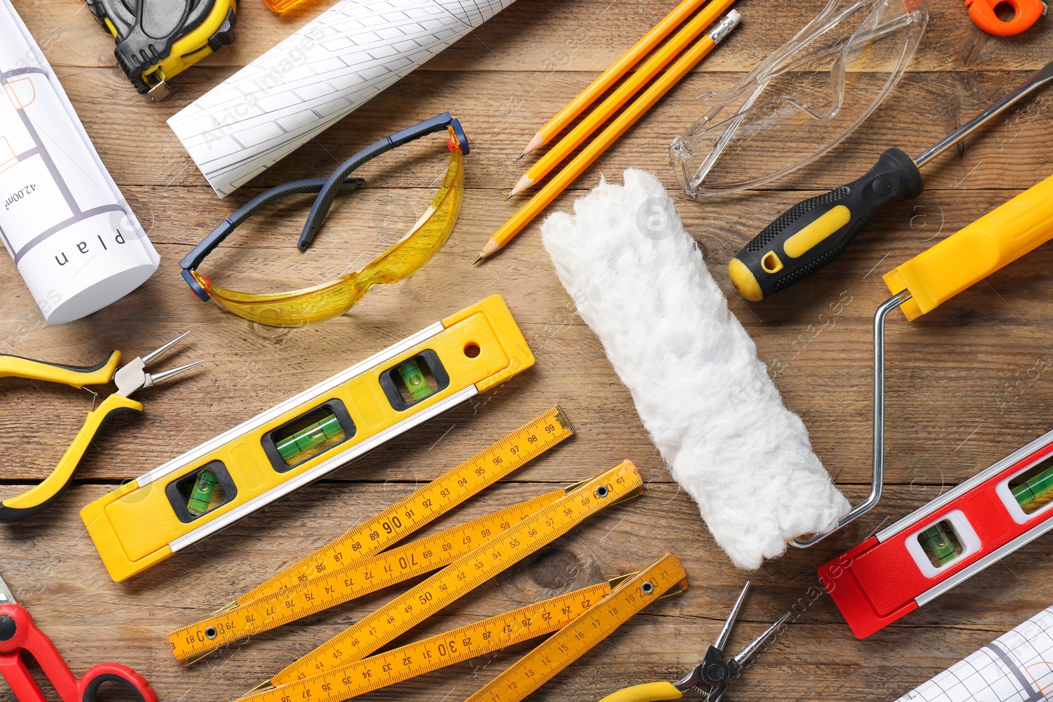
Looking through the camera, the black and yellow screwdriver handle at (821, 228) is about 40.6 centimetres away.
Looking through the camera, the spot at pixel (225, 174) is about 42.5 centimetres away.
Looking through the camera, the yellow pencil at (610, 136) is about 43.9 centimetres away.
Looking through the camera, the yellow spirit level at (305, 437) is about 43.4 centimetres away.
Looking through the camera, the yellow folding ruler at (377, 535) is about 43.5 centimetres away.
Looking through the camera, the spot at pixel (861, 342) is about 44.0 centimetres away.
